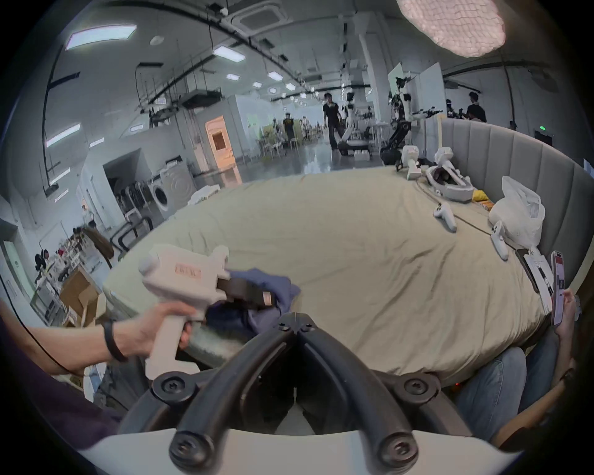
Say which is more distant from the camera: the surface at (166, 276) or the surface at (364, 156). the surface at (364, 156)
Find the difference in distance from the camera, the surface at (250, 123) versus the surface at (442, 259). 5.662 meters
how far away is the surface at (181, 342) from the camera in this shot 0.187 meters
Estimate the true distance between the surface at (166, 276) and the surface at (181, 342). 0.100 meters
